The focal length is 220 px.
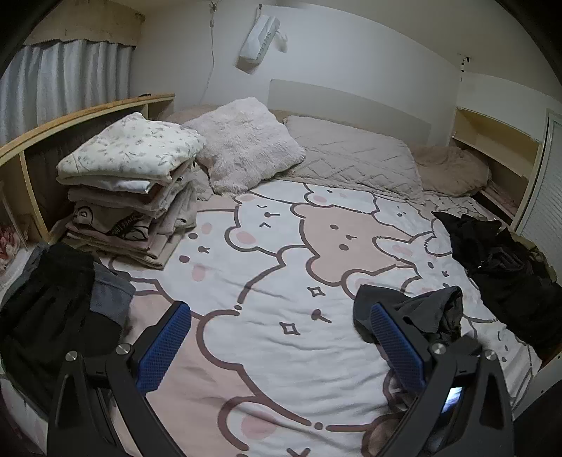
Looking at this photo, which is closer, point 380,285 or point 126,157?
point 126,157

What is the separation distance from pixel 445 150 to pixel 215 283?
1689mm

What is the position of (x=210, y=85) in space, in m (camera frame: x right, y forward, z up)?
(-0.383, 0.944, 0.879)

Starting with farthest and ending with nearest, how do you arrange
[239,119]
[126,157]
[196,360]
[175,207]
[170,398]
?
[239,119]
[175,207]
[126,157]
[196,360]
[170,398]

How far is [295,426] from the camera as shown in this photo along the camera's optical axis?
19.5cm

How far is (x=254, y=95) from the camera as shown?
3.315 feet

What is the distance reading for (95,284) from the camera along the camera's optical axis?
0.705 feet

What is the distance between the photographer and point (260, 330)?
1.045 feet

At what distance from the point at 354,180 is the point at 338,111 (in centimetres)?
59.1

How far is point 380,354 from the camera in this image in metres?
0.286

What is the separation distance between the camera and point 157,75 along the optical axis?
83.4 centimetres

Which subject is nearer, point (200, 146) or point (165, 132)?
point (165, 132)

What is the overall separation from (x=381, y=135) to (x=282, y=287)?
3.209 ft

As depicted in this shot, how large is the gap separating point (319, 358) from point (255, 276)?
0.197 m

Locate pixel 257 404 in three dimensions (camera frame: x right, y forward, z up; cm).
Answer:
(-2.7, 21.7, -20.7)

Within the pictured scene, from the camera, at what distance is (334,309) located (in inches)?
14.18

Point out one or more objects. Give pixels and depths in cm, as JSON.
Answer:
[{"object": "bedspread", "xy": [281, 246], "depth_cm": 49.5}, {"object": "fluffy pillow", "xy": [246, 144], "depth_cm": 65.5}]

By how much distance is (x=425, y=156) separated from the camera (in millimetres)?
1115
